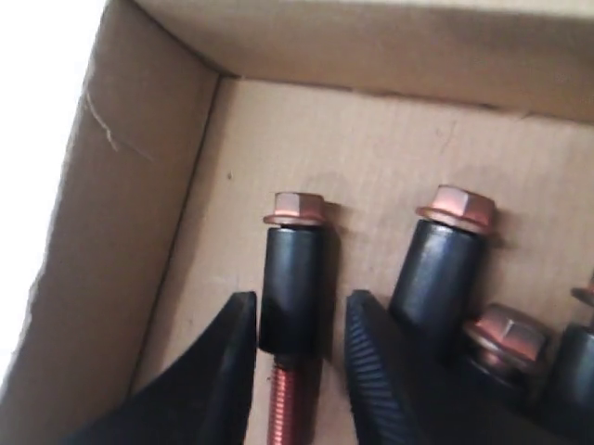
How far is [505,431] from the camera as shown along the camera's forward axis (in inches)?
2.50

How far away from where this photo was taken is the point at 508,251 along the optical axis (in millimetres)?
114

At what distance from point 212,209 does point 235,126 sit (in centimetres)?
2.8

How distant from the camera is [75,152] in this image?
0.11 metres

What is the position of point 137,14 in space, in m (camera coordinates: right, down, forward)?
(-0.042, -0.048, 0.117)

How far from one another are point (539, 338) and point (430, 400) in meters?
0.04

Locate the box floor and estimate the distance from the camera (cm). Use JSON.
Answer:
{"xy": [371, 149], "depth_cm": 13.1}

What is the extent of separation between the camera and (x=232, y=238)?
0.14 metres

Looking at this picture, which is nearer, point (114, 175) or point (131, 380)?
point (114, 175)

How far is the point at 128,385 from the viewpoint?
0.477 feet

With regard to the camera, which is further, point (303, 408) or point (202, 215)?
point (202, 215)

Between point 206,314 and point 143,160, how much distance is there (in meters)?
0.05

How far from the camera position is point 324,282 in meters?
0.13

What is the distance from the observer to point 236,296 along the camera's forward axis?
0.364 feet

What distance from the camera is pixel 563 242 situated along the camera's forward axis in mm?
110

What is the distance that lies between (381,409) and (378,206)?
6.0cm

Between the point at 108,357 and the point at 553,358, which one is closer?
the point at 553,358

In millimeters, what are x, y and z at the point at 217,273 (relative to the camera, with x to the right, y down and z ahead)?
(-27, 23, 144)
